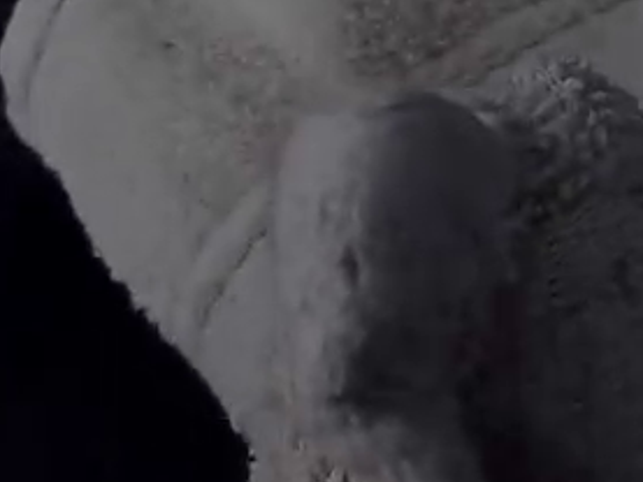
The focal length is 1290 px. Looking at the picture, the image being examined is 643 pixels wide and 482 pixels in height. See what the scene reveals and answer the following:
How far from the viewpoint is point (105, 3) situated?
0.187 m

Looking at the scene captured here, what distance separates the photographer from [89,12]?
7.43 inches

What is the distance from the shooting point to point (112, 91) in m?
0.174

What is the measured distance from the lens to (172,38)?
173 mm

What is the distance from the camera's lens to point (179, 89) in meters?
0.167
